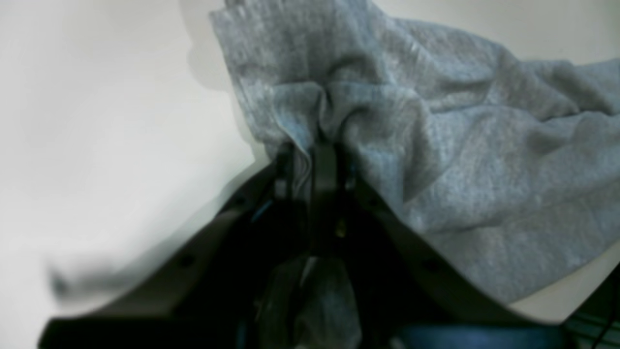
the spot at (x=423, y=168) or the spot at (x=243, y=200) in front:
spot at (x=243, y=200)
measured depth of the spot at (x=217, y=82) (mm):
108
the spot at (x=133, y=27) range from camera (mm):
98
